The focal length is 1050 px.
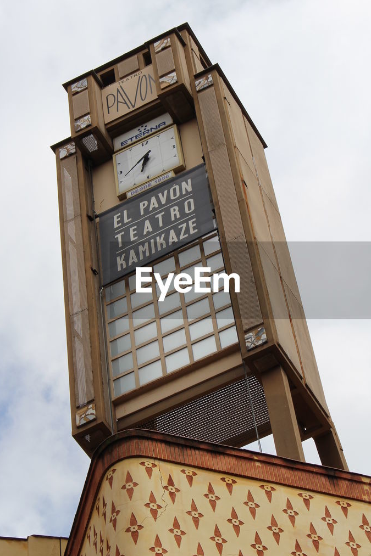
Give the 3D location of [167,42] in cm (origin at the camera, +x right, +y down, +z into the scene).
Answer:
(-39, -528, 2343)

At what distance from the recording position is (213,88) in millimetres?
21995

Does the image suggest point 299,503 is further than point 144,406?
No

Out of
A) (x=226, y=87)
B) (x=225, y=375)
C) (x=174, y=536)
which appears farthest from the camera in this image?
(x=226, y=87)

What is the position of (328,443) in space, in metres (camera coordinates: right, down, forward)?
(2.73, 3.16, 19.92)

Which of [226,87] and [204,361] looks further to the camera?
[226,87]

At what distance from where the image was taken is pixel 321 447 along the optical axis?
1993cm

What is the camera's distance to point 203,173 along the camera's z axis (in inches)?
811

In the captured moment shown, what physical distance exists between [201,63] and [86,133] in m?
3.31

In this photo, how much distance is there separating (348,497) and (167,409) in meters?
6.68

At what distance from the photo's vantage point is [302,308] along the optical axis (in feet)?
69.7

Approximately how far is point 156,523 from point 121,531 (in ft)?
1.24

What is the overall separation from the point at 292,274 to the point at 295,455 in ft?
19.2

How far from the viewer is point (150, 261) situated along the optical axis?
65.8 ft

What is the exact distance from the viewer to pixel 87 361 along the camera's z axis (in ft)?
63.5

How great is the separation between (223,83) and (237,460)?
1225cm

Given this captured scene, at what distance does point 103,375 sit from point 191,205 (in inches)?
147

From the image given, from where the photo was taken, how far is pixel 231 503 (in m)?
11.6

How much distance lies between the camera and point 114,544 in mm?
11155

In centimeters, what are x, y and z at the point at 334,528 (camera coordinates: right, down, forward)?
(167, 281, 1171)

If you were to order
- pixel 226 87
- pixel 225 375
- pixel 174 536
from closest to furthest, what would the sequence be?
pixel 174 536
pixel 225 375
pixel 226 87

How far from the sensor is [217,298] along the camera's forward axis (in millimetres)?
18987

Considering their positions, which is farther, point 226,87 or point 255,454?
point 226,87
